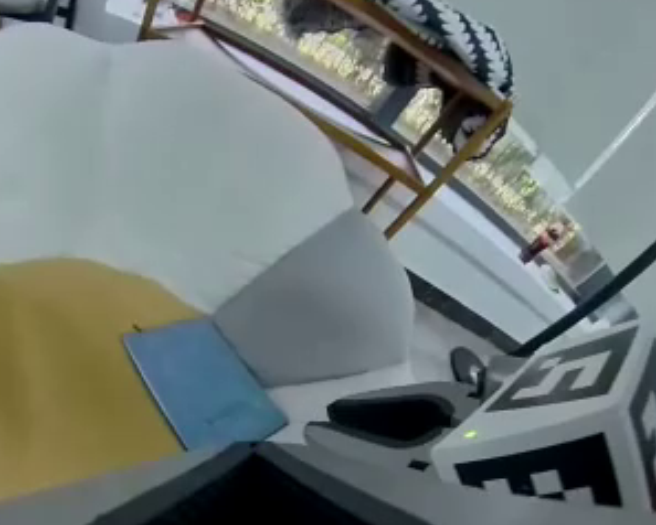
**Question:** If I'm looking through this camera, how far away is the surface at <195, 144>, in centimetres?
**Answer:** 46.0 centimetres.

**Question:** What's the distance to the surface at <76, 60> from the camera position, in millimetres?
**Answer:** 348 millimetres.

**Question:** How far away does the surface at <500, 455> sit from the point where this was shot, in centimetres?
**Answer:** 10.8 centimetres.

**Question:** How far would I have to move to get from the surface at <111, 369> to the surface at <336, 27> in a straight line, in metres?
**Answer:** 0.883 metres.

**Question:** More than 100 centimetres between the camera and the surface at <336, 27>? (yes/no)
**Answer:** No.

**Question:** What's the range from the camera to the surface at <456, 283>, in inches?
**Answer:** 53.5 inches.

